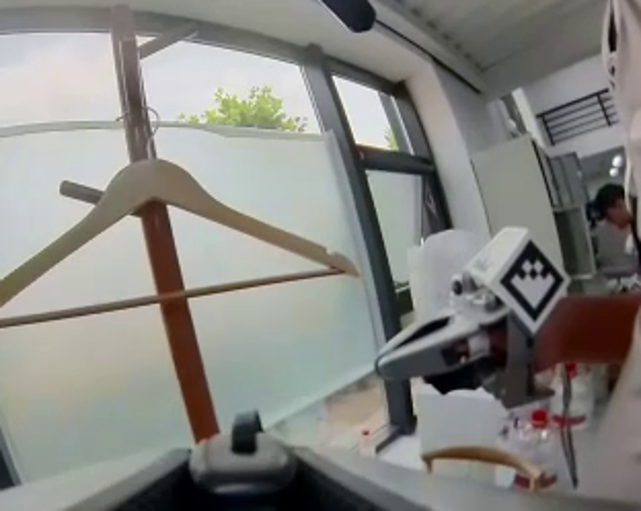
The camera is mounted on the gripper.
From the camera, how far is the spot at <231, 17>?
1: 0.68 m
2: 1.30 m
2
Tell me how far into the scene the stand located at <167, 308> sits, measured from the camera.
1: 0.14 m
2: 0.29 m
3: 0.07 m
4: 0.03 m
2
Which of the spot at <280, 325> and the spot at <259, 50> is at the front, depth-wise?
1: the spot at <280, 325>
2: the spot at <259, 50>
1
